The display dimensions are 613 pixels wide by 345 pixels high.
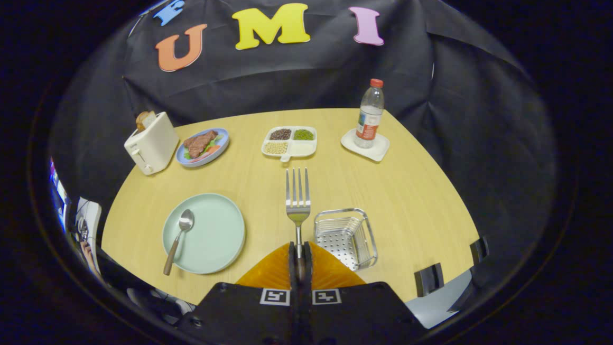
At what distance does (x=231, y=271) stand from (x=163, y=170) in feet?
1.530

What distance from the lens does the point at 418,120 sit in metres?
0.795

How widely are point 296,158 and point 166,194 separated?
403mm

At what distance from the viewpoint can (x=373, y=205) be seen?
13.30 inches

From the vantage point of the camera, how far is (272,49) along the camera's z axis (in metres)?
0.570

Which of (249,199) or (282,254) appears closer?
(282,254)

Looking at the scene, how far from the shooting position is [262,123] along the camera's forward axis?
0.638 m

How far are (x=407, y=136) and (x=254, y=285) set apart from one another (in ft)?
2.123

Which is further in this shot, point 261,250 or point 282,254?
point 261,250

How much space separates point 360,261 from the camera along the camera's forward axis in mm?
232

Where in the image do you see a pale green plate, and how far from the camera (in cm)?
(210, 240), 27.2 cm

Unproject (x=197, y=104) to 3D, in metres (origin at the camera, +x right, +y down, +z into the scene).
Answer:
(-0.576, -0.410, 0.698)

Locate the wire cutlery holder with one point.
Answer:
(345,236)

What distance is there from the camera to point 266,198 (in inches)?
14.30

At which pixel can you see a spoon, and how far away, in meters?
[186, 220], 0.294 meters

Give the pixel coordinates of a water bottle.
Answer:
[370, 113]

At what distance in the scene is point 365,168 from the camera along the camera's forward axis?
425mm

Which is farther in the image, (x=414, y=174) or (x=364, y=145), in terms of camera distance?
(x=364, y=145)

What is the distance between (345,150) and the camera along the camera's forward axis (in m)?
0.483

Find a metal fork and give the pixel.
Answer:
[298, 198]

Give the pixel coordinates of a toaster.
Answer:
(151, 142)

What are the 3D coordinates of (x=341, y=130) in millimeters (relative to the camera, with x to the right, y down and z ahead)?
(120, -165, 564)

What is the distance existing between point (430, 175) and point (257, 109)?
0.823 metres
